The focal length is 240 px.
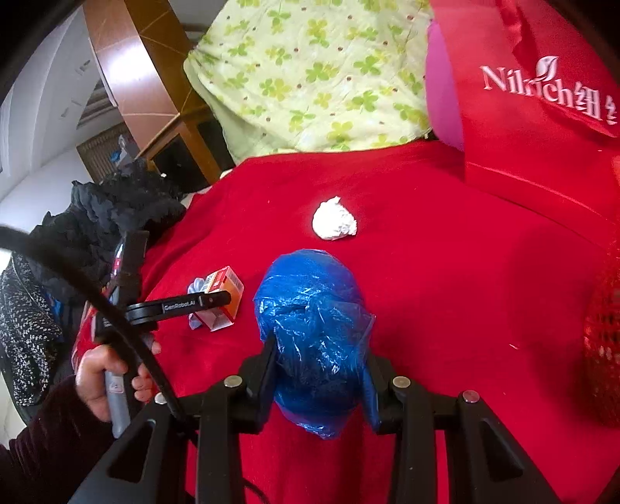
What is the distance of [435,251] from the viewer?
24.5cm

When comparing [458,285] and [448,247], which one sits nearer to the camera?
[458,285]

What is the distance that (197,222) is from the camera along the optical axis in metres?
0.633

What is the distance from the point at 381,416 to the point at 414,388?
0.054 ft

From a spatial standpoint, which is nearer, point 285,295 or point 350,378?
point 350,378

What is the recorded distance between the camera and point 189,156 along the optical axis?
2.950 ft

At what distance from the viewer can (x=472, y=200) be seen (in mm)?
274

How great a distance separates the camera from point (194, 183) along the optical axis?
0.995m

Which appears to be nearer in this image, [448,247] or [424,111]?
[448,247]

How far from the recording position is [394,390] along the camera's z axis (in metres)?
0.075

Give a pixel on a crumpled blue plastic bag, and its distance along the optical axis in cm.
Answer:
[310,310], 11.3 cm

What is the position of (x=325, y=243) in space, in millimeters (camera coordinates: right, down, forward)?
(17, -42, 339)

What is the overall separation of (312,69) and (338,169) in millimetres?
552

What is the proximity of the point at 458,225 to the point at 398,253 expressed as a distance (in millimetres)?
93

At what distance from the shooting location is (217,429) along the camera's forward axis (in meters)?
0.054

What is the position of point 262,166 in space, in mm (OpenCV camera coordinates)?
(-151, -313, 641)

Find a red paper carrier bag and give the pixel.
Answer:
(535, 116)

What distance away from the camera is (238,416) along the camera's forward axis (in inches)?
2.61

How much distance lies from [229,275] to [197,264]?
0.724 feet
